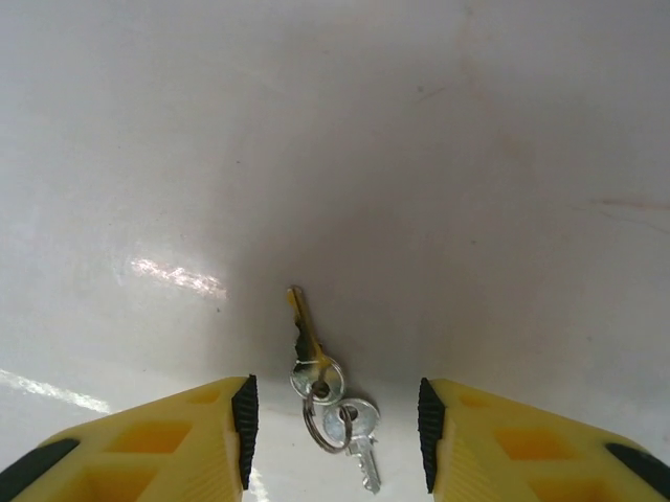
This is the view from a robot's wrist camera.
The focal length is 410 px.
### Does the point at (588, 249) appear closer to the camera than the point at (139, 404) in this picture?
yes

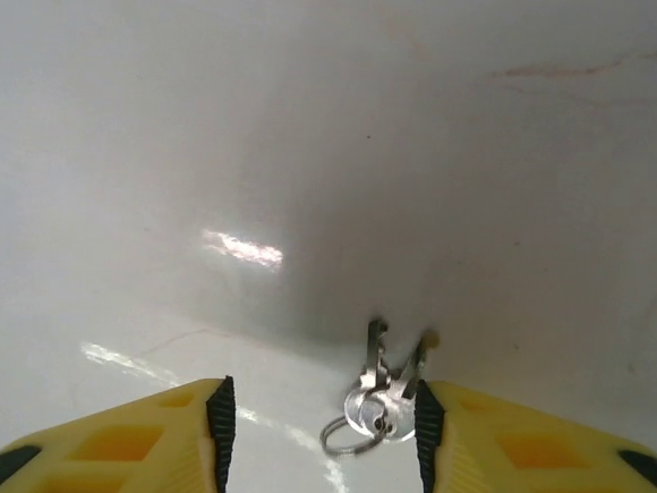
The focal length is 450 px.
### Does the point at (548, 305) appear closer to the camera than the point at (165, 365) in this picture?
yes

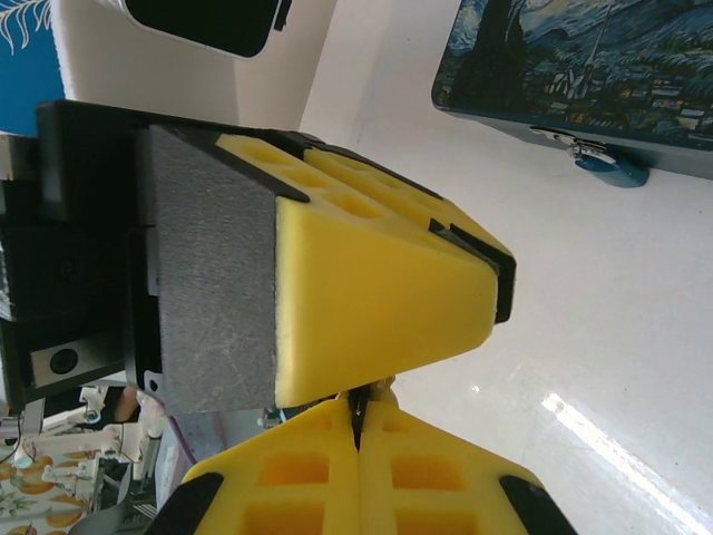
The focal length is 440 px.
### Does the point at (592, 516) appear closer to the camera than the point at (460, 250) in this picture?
no

